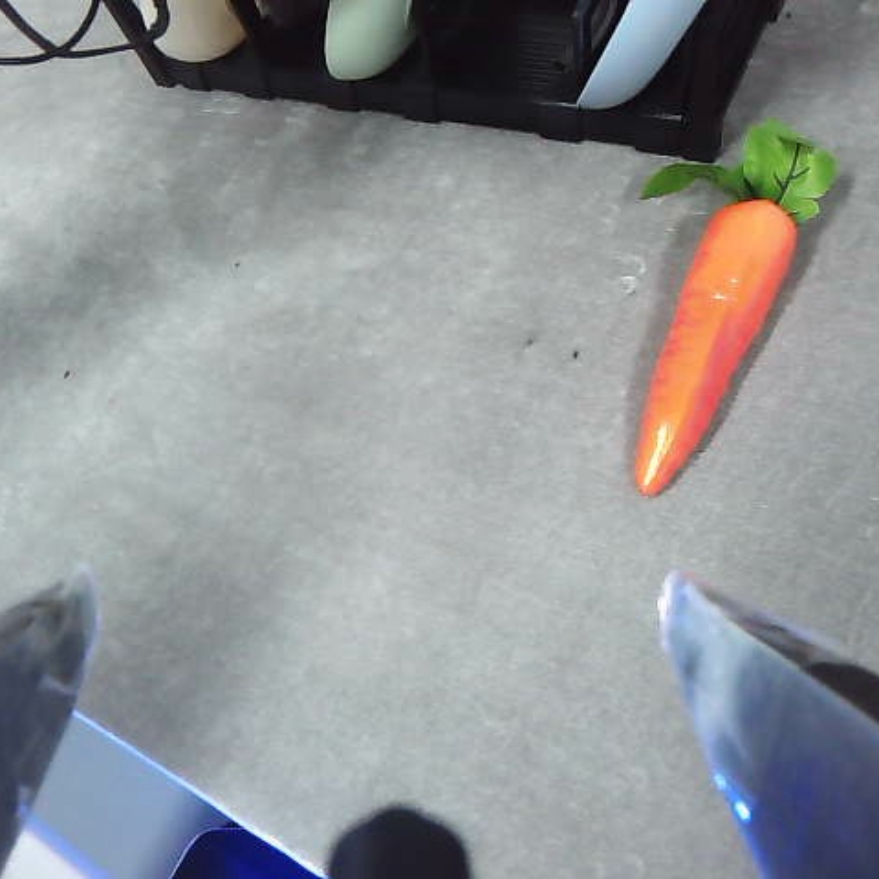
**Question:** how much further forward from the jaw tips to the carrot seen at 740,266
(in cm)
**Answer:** About 24.4 centimetres.

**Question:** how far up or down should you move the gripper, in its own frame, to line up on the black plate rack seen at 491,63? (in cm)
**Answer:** 10.2 centimetres up.

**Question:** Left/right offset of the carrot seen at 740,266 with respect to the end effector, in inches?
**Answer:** 6.0 inches to the right.

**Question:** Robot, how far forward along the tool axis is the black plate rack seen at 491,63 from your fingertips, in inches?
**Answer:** About 16.9 inches.

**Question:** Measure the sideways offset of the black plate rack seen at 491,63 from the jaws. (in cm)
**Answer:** 6.4 centimetres to the right.

